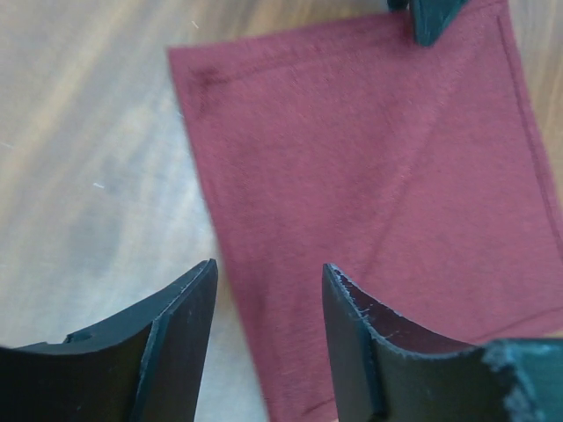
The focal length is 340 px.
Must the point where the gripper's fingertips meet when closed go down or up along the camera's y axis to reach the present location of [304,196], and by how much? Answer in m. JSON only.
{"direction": "up", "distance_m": 0.036}

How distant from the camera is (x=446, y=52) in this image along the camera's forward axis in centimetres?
25.3

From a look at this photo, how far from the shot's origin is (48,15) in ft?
0.69

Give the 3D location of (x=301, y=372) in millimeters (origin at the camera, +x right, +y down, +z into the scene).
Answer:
(9, 101, 218)

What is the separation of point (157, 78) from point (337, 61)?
122 mm

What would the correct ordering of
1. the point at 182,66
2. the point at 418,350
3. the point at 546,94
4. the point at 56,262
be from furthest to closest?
the point at 546,94, the point at 182,66, the point at 56,262, the point at 418,350

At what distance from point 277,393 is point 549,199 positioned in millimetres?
246

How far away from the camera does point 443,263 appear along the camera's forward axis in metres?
0.24

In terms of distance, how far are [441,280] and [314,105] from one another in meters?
0.15

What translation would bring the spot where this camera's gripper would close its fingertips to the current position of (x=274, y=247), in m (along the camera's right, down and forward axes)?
(0.000, -0.003, 0.074)

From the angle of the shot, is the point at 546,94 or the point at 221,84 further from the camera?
the point at 546,94

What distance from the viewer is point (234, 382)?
21.4cm

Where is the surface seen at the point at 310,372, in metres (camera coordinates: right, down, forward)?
(0.015, 0.102, 0.219)

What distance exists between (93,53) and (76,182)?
0.08 metres

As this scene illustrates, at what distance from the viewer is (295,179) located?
227 mm

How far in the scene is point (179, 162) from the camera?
21.8 cm

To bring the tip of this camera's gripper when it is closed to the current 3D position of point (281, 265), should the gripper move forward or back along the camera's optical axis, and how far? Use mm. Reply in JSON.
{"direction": "forward", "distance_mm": 74}

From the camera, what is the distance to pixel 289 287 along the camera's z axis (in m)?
0.22

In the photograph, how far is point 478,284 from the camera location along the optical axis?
0.803ft

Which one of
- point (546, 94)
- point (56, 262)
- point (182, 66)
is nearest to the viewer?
point (56, 262)

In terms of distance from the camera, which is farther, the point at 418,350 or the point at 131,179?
the point at 131,179

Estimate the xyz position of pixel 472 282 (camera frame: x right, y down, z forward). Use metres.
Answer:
(0.133, 0.049, 0.244)

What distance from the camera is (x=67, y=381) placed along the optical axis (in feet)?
0.16

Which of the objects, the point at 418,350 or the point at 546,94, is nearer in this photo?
the point at 418,350

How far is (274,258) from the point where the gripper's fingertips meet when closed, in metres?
0.07

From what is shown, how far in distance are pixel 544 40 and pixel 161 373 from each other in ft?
1.14

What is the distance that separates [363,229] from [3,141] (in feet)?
0.75
